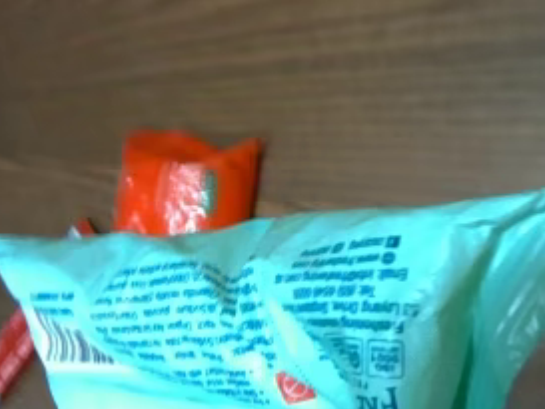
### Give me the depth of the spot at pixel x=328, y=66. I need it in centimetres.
approximately 36.9cm

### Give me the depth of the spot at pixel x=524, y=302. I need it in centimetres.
approximately 8.9cm

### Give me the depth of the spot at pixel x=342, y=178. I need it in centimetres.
approximately 35.3cm

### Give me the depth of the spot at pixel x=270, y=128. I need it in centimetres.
approximately 38.2cm

